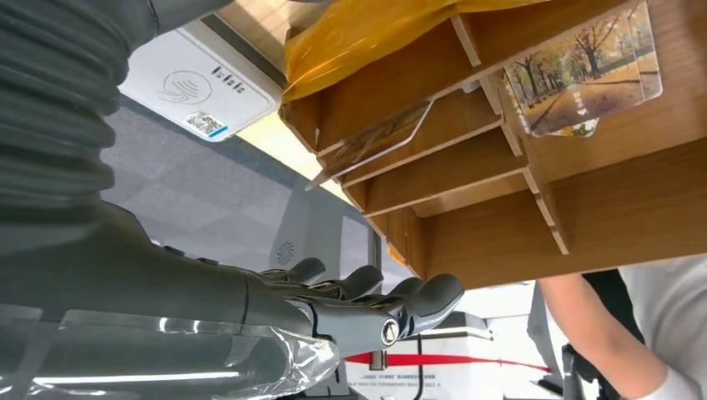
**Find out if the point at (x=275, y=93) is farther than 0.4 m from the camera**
no

